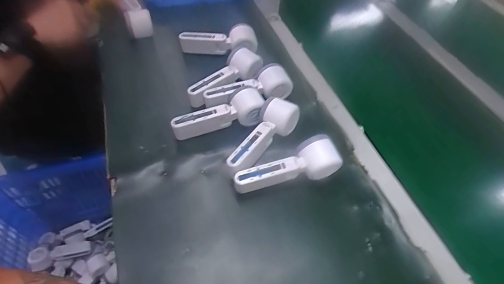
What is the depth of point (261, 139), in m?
0.476
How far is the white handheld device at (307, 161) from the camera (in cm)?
47.5
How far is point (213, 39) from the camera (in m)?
0.615
